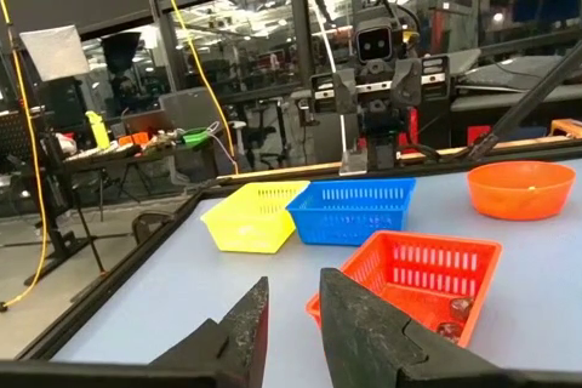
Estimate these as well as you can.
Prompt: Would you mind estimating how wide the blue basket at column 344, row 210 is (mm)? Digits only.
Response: 140

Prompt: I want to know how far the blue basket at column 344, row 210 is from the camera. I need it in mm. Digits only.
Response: 479

